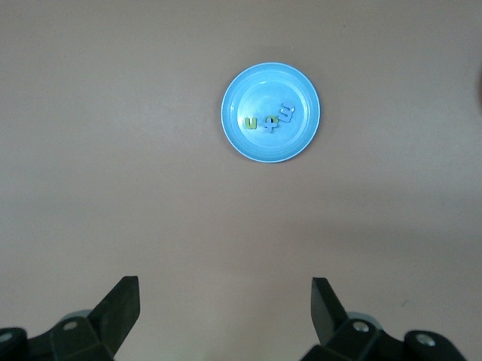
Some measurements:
[request] Camera distance of the yellow-green letter in m?
[reply] Around 0.613 m.
[request] Camera distance of the blue plate in m?
[reply] Around 0.602 m.
[request] Please estimate how far the blue plate located at (x=260, y=86) lies from the yellow-green letter located at (x=251, y=122). Use m.
[reply] Around 0.076 m.
[request] the blue plate how wide
Use m.
[reply] Around 0.201 m.
